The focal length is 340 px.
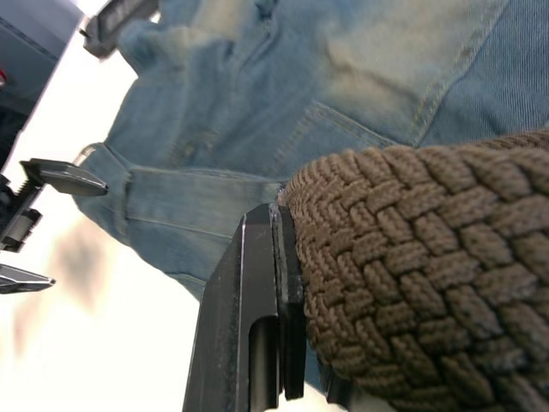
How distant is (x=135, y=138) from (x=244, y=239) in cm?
32.0

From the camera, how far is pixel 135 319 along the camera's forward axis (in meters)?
0.293

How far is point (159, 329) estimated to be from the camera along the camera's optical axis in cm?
27.1

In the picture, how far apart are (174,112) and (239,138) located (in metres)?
0.091

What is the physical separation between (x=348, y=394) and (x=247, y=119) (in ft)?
0.819

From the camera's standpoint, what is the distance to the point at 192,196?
0.830ft

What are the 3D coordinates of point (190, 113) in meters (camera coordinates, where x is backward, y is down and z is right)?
(-0.311, -0.084, -0.078)

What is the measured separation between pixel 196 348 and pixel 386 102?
0.667ft

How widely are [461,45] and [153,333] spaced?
0.306 meters

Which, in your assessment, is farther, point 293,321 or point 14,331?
point 14,331

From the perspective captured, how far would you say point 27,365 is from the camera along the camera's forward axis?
14.52 inches

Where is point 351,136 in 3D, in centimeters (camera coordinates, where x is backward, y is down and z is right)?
(-22.4, -4.5, 5.1)

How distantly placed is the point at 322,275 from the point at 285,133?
20.5 cm

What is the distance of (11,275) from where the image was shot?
23.2 cm

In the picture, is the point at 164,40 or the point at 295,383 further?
the point at 164,40

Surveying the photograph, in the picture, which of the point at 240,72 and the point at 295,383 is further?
the point at 240,72

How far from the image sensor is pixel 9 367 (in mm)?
391

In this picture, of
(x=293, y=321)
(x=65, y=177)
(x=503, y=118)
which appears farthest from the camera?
(x=65, y=177)

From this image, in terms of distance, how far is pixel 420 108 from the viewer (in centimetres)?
20.1

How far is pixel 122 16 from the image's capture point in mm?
539

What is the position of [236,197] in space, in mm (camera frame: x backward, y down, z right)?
(-233, -4, -27)

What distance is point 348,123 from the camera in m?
0.229

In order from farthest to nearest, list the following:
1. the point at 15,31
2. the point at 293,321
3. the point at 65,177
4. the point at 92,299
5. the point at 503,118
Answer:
1. the point at 15,31
2. the point at 92,299
3. the point at 65,177
4. the point at 503,118
5. the point at 293,321
